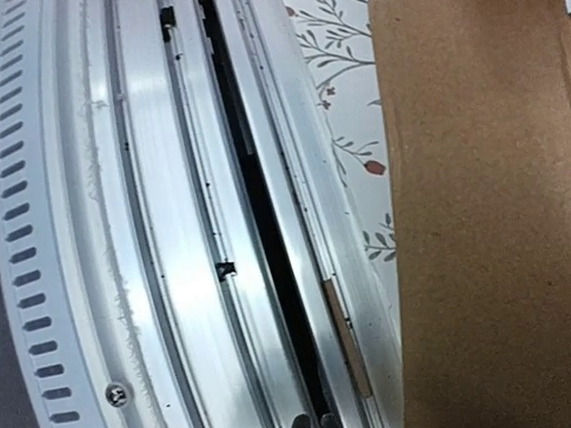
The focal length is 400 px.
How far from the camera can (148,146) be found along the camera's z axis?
0.548 ft

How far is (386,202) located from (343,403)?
8.3 centimetres

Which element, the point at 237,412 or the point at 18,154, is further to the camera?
the point at 18,154

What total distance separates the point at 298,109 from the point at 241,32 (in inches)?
1.94

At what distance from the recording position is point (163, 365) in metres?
0.152

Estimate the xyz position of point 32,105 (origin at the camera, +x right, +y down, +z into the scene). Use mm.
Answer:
(-131, -56, 174)

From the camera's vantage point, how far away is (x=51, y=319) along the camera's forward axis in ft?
0.514

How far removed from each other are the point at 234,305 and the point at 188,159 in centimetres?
6.3

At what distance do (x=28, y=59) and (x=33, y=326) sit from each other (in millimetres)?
140

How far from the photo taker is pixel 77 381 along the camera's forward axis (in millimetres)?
152

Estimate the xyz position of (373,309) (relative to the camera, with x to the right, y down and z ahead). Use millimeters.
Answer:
(35, 38, 152)

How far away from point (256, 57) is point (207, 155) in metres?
0.051

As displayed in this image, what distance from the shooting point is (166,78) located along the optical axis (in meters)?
0.172

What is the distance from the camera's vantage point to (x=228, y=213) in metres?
0.161

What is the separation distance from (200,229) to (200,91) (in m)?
0.062

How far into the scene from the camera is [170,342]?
0.154 meters

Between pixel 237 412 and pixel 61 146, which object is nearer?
pixel 237 412

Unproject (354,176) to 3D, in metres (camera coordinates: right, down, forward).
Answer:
(0.028, -0.015, 0.160)

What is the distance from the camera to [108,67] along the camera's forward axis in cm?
17.5

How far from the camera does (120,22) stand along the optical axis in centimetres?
17.9
